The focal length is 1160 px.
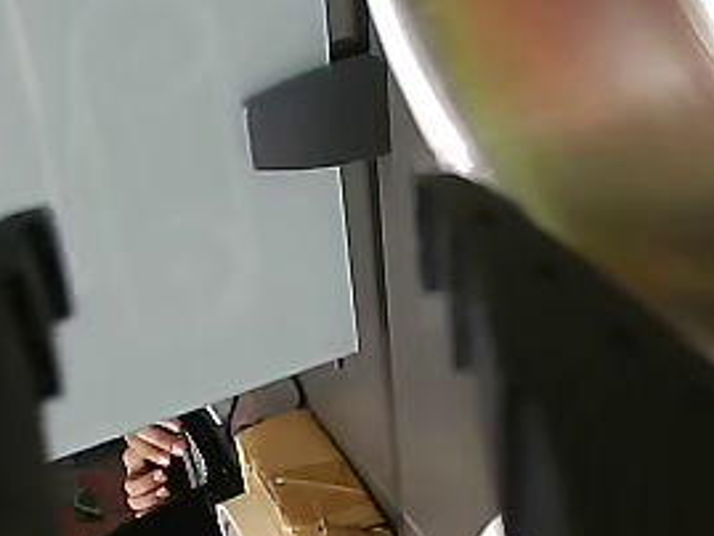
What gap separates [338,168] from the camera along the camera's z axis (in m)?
0.592

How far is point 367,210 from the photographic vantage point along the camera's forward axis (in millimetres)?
589

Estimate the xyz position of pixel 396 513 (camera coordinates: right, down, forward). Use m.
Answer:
(0.023, 0.146, 0.676)

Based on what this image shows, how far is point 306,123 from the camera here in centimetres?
54.1

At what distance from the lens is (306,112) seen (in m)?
0.539

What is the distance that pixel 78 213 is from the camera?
1.775 ft

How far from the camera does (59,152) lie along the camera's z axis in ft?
1.719

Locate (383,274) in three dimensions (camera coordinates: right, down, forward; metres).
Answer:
(0.014, 0.003, 0.590)

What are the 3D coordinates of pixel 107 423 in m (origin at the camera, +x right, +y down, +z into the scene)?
(-0.134, 0.082, 0.597)

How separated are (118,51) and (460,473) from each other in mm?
269

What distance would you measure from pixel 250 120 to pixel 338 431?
0.820 feet

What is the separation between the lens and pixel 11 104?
0.504 metres

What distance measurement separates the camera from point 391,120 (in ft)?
1.804

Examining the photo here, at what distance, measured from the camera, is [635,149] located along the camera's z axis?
284mm
